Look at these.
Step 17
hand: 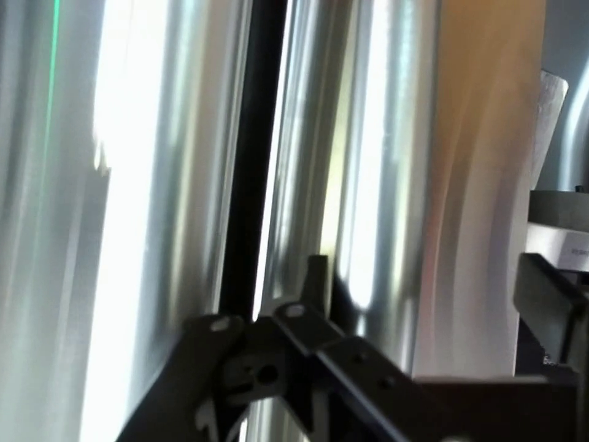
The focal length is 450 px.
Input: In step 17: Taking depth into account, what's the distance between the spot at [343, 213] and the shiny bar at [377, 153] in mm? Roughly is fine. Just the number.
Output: 20
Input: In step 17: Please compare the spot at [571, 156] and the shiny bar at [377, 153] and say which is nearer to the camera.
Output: shiny bar at [377, 153]
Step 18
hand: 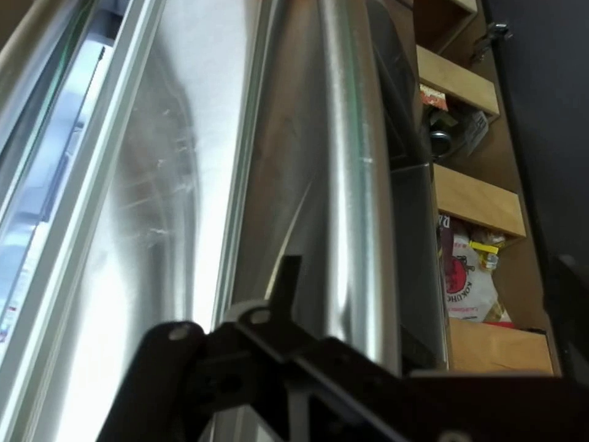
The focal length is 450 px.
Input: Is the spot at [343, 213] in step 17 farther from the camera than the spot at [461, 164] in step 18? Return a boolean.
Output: false
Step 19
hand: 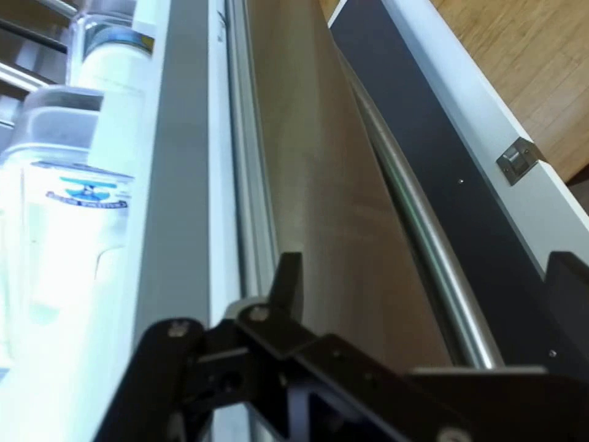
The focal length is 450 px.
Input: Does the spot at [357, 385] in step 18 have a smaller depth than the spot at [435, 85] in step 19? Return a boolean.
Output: true
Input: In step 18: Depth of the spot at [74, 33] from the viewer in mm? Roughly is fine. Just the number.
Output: 436
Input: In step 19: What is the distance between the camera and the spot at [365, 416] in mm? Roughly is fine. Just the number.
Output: 76
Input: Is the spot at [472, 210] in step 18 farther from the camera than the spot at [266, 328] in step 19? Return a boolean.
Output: true
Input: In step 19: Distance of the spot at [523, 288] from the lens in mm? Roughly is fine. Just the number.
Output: 607
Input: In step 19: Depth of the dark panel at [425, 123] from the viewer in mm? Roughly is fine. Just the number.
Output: 886
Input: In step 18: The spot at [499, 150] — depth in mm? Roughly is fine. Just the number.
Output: 1017
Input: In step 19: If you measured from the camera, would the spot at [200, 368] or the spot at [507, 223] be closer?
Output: spot at [200, 368]
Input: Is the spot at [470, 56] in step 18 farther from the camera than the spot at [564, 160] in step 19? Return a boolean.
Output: false
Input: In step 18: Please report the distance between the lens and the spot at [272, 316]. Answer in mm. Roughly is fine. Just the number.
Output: 118
